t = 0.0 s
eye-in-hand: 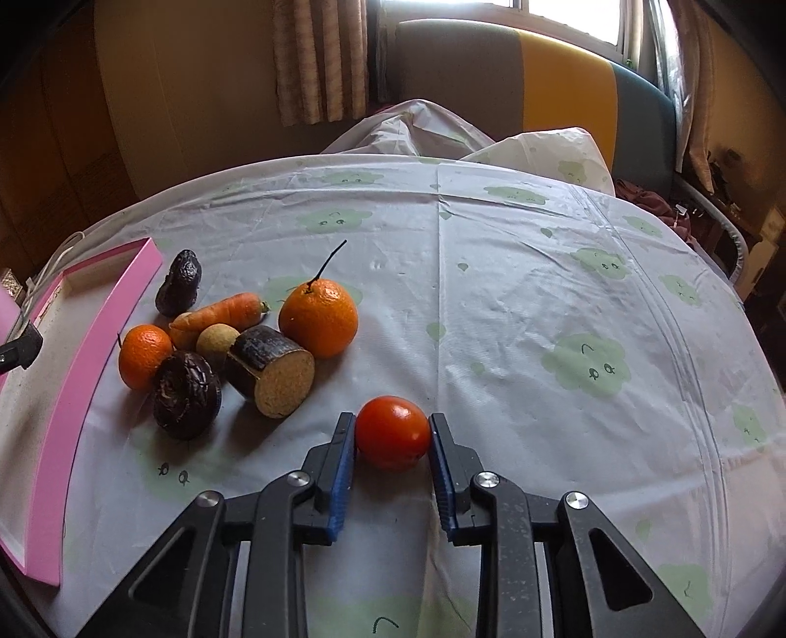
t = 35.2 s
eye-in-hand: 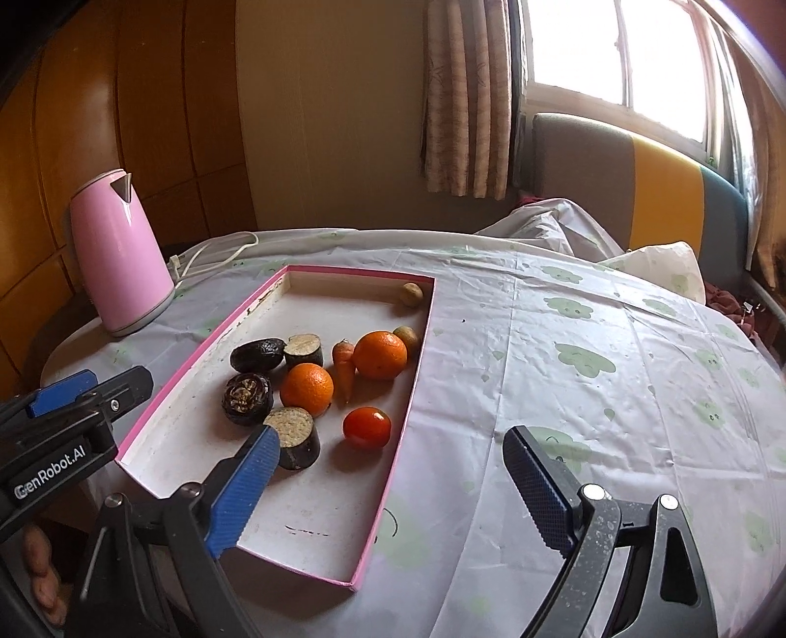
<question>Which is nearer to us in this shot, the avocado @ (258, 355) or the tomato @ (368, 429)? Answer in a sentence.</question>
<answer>Depth-wise, of the avocado @ (258, 355) and the tomato @ (368, 429), the nearer is the tomato.</answer>
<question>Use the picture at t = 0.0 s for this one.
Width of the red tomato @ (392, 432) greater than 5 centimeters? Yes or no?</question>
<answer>no</answer>
